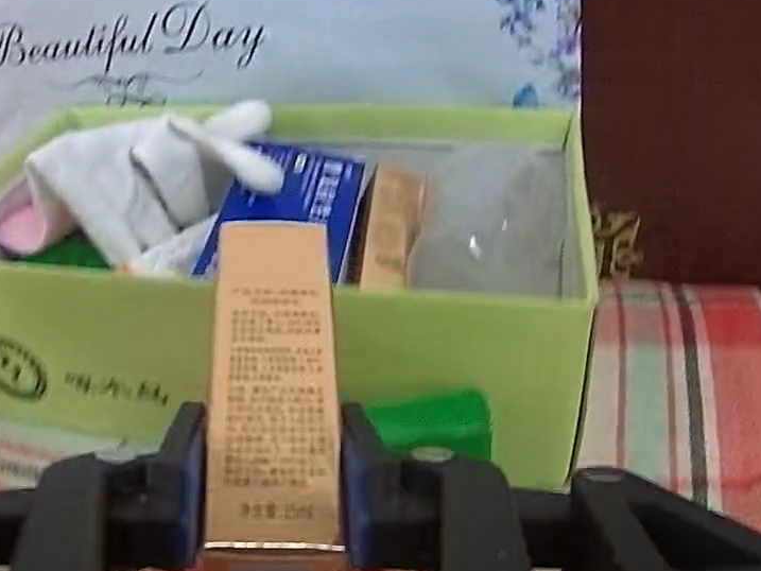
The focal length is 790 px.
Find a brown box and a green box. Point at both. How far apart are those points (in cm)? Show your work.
Brown box: at (273, 555), depth ≈ 11.2 cm
Green box: at (79, 349), depth ≈ 30.2 cm
Offset across the image ≈ 7.4 cm
Depth offset = 30.2 - 11.2 = 19.0 cm
Distance = √(offset across the image² + depth offset²) = √(7.4² + 19.0²) = 20.4 cm
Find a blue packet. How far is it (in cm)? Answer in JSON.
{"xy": [320, 187], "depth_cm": 35.0}
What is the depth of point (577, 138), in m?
0.329
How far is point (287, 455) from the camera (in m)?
0.123
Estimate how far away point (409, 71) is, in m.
0.372
